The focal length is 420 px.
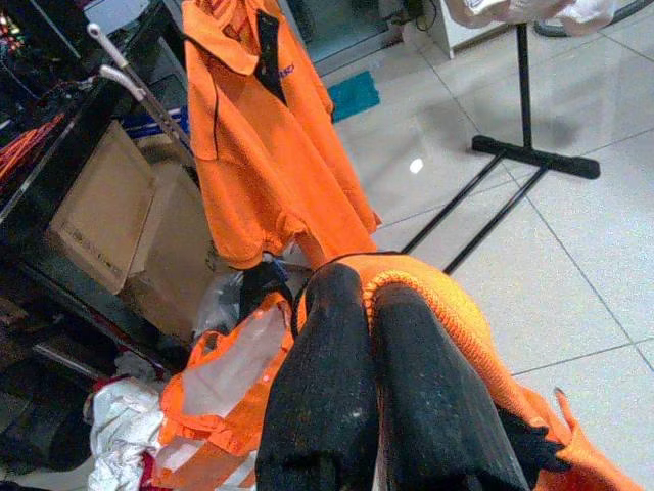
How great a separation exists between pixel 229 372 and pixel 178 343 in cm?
24.6

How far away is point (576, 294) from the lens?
846 mm

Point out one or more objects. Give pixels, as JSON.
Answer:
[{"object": "ribbed orange fabric", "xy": [438, 308]}]

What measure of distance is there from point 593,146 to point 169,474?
3.902ft

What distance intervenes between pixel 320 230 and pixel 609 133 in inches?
32.71

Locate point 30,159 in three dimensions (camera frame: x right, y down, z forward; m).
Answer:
(-0.561, -0.165, 0.776)

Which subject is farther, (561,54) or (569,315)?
(561,54)

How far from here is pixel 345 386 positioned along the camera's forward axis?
61 mm

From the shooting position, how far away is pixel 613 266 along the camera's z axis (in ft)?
2.79

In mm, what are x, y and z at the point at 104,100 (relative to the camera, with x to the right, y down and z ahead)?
(-533, -348, 983)

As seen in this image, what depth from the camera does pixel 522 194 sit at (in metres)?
1.04

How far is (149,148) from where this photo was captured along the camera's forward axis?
1160mm

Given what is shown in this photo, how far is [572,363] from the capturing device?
772mm

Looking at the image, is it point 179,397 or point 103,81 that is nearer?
point 179,397

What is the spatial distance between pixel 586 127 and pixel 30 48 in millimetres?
1382

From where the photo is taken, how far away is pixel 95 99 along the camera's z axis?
0.95 metres

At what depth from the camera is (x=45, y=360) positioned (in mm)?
965
